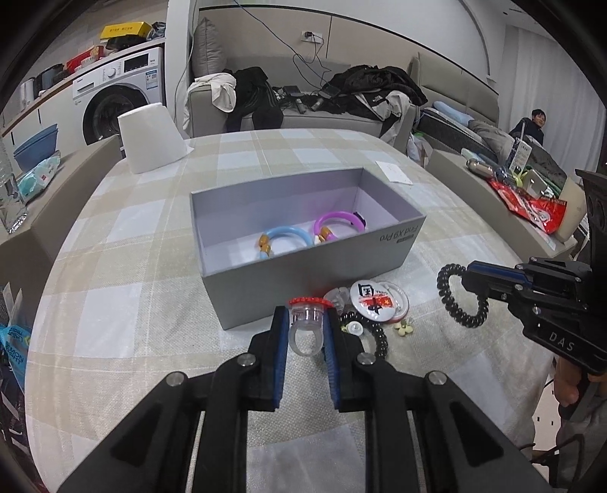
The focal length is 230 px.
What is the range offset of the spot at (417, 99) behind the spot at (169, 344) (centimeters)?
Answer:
102.5
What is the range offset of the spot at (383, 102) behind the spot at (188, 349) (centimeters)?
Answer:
97.0
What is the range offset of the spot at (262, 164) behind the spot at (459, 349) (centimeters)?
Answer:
20.0
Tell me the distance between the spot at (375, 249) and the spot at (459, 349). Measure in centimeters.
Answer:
12.1
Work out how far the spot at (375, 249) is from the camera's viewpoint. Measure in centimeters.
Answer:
17.5
